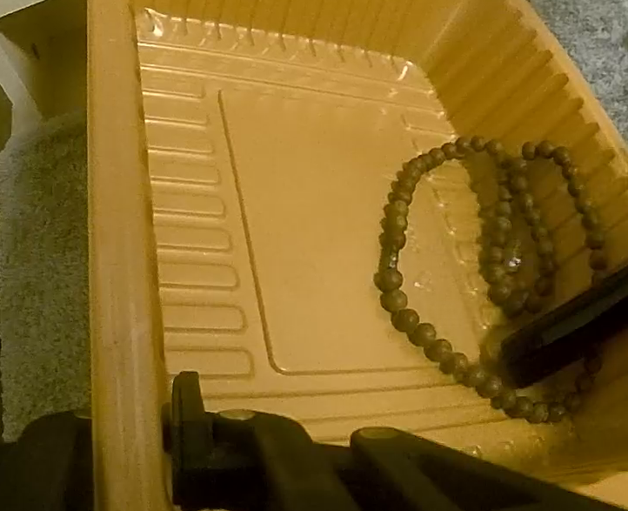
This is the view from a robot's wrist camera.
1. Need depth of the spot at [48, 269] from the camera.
28.8cm
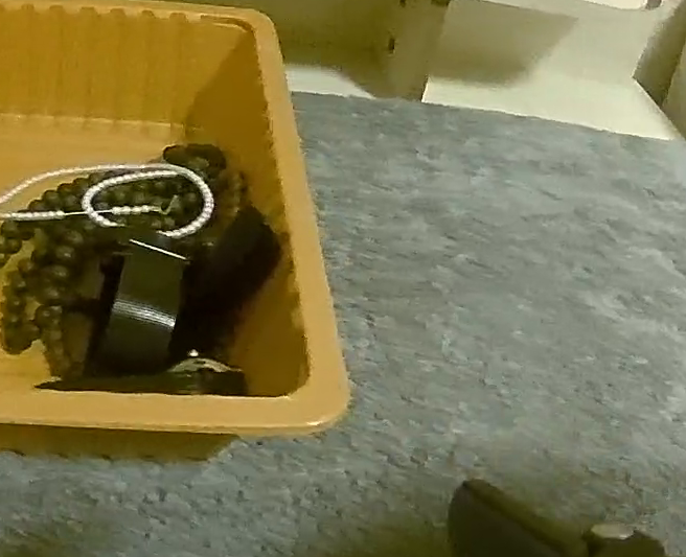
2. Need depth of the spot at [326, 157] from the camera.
42.6cm
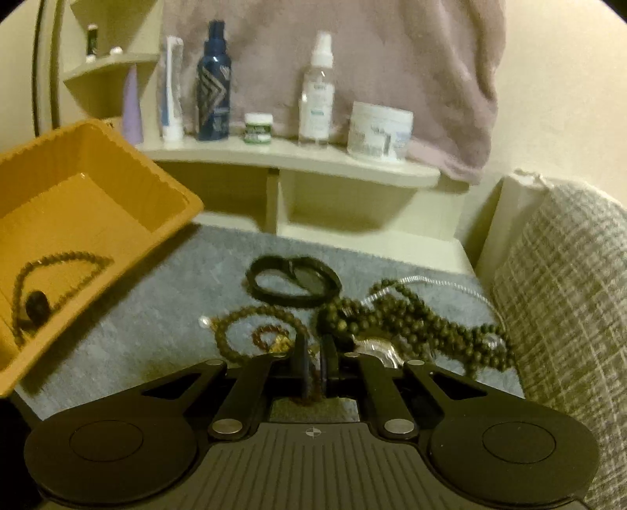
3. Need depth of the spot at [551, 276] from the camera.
18.3cm
